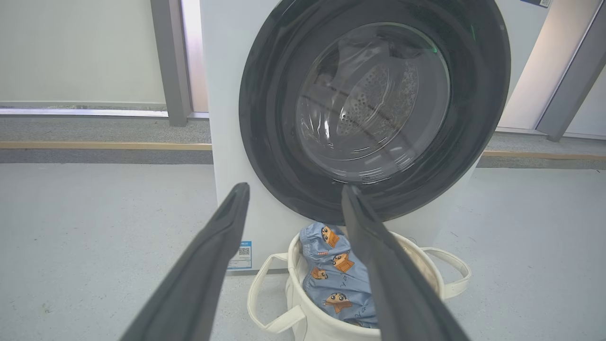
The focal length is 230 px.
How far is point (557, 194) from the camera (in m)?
1.173
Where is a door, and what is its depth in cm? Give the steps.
Position in the image: (270, 119)
Endpoints: (239, 112), (502, 112)
Size in pixels = 502 - 239 = 263 px
Real size ≈ 47.4 cm
Distance = focal length * real size / size in pixels = 230 * 47.4 / 263 = 41.5 cm
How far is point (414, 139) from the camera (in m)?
0.494
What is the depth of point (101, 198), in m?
0.869
